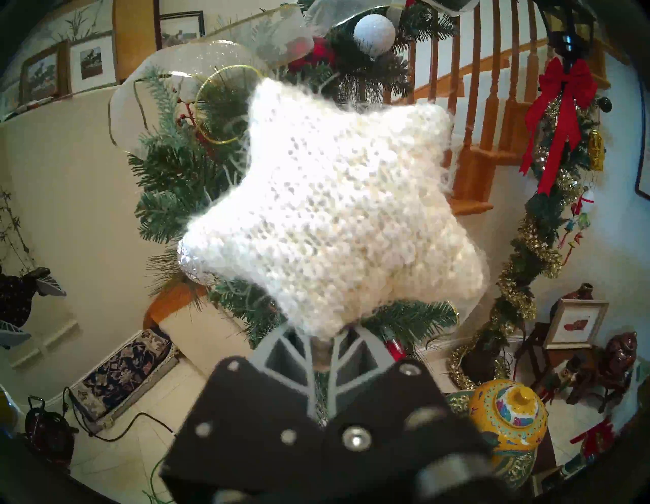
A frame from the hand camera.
lens-to-fuzzy white knitted star at (334, 210) distance ... 7.6 centimetres.
straight-line distance the spot at (156, 91) to the fuzzy white knitted star at (334, 210) ... 21.5 centimetres.
farthest of the spot at (132, 427) and the spot at (323, 494) ... The spot at (132, 427).
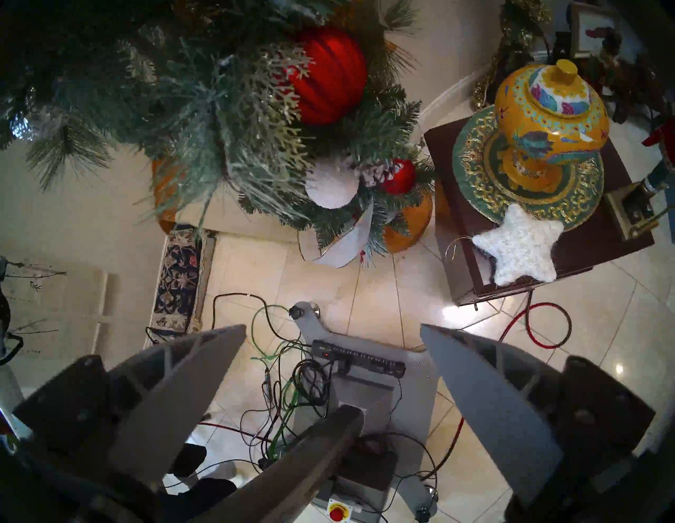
lens-to-yellow lidded jar at (547, 109) distance ... 23.4 centimetres.
straight-line distance the spot at (515, 233) to the Christmas-tree-style decoration at (218, 109) ... 37.6 centimetres.
farthest of the spot at (504, 172) and the spot at (515, 233) ... The spot at (504, 172).
